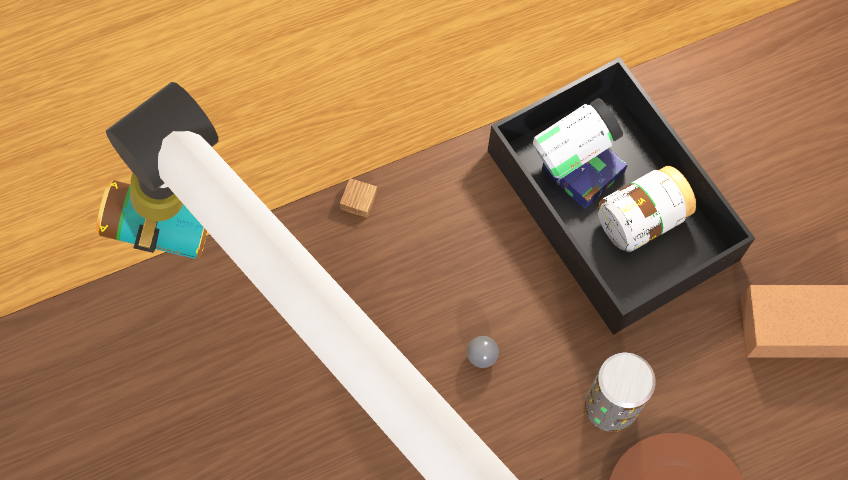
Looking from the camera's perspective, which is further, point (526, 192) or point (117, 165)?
point (117, 165)

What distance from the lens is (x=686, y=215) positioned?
1.655 meters

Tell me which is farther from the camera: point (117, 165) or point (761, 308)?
point (117, 165)

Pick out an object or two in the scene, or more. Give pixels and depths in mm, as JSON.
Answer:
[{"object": "ball", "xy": [482, 351], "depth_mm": 1582}]

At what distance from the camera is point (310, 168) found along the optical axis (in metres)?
2.487

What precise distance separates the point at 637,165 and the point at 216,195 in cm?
72.3

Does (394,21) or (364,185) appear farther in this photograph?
(394,21)

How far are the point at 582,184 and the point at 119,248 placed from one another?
1.072 meters

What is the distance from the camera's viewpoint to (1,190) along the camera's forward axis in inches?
96.64

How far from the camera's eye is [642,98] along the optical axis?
168.9cm

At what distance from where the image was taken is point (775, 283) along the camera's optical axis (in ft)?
5.467

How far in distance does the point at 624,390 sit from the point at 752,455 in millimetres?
218

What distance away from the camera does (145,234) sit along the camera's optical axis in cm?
140.4

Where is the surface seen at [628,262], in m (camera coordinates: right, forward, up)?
(0.264, 1.669, -0.029)

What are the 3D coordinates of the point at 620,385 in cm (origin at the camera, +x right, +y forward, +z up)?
(22.6, 148.3, -16.7)

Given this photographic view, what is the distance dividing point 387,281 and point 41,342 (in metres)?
0.440

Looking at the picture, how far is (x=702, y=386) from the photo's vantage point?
63.45 inches

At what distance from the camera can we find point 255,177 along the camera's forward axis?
2.477 meters
